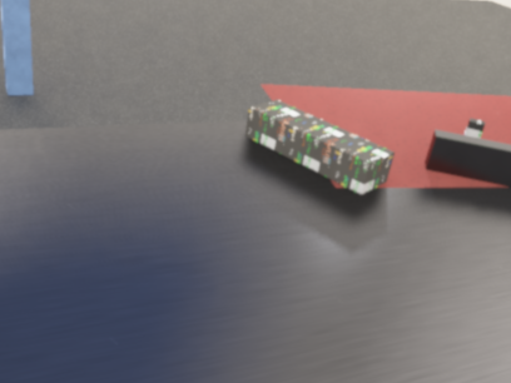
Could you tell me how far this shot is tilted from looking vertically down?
61 deg
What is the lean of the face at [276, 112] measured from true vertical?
88 deg
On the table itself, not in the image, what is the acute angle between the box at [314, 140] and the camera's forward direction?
52 deg
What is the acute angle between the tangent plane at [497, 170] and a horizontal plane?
90 deg
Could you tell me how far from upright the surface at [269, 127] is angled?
0 deg
